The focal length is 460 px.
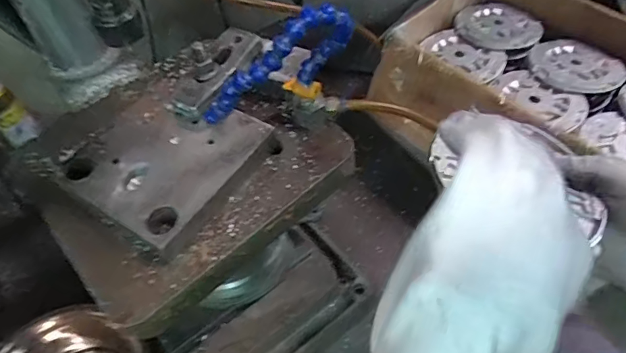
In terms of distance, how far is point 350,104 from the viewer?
1.522 ft

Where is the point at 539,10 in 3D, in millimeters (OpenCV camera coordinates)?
(371, -272, 750)

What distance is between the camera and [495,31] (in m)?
0.74

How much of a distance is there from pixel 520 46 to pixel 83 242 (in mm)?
663

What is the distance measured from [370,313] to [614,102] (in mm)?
445

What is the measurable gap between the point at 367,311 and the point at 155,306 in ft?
1.15

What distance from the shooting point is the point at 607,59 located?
2.226ft

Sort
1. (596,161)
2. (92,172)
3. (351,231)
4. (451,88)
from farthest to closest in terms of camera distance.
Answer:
(351,231) → (451,88) → (92,172) → (596,161)

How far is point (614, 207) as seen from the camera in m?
0.34

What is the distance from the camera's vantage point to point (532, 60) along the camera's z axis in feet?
2.30

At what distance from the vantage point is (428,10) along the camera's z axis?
72.8 cm

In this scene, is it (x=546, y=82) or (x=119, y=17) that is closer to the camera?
(x=119, y=17)

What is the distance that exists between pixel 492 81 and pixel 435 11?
0.481 ft

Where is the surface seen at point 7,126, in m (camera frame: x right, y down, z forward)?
(-0.523, -0.086, 0.802)

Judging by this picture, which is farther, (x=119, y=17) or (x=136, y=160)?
(x=136, y=160)

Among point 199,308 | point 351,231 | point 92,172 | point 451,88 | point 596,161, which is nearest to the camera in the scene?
point 596,161

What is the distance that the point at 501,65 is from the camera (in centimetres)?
70.3

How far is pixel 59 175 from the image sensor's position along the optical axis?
430 mm

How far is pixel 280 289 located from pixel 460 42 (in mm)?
477

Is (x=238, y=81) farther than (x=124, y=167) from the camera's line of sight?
No

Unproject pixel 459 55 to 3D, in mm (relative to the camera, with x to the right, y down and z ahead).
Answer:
(232, -191, 727)

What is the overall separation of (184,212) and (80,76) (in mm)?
273

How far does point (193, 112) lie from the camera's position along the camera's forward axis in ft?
1.47
